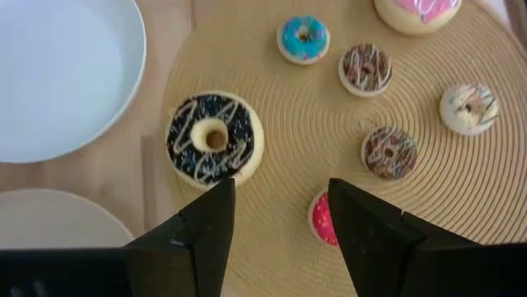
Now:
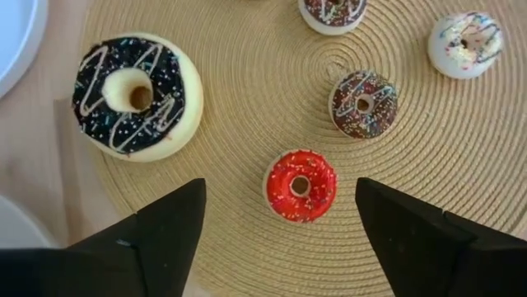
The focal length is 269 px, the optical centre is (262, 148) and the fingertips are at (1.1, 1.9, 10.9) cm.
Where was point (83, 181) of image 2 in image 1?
[160, 202]
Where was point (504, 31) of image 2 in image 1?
[500, 98]
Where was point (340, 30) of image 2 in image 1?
[371, 93]
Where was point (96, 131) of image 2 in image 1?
[185, 165]
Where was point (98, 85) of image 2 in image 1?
[188, 130]
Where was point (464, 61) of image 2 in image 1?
[468, 122]
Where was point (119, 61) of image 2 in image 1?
[205, 112]
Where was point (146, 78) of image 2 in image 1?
[223, 126]
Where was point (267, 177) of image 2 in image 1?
[312, 208]
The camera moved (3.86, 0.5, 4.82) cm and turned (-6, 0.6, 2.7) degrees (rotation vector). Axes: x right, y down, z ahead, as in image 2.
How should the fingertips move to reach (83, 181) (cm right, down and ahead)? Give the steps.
Same point in image 1: (160, 202)
Lens distortion: small
Without the rotation = (160, 202) rotated by (6, -0.6, -2.7) degrees = (160, 178)
Shift in x = 160 - 83 = 77 px
Pixels from centre = 160 - 262 = -102 px
Depth = (focal length * move right - pixels from centre * move ahead) / shift = (269 * 3.86 - (-102) * 4.82) / 77 = (1038.34 - (-491.64)) / 77 = 1529.98 / 77 = 19.9 cm
Right of the camera ≈ -13.4 cm
Down from the camera ≈ 2.5 cm
From the fingertips = (right, down, depth) - fingertips = (-13.4, 2.5, 19.9) - (1.1, 1.9, 10.9) = (-14.5, 0.6, 9.0) cm
Between the fingers? no
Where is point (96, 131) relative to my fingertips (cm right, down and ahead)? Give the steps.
Same point in image 1: (185, 165)
Lens distortion: small
Without the rotation = (185, 165) rotated by (6, -0.6, -2.7) degrees = (182, 141)
Shift in x = 182 - 96 = 86 px
Pixels from centre = 182 - 262 = -80 px
Depth = (focal length * move right - pixels from centre * move ahead) / shift = (269 * 3.86 - (-80) * 4.82) / 86 = (1038.34 - (-385.6)) / 86 = 1423.94 / 86 = 16.6 cm
Right of the camera ≈ -10.4 cm
Down from the camera ≈ -1.0 cm
From the fingertips = (right, down, depth) - fingertips = (-10.4, -1.0, 16.6) - (1.1, 1.9, 10.9) = (-11.5, -2.9, 5.7) cm
Between the fingers? no
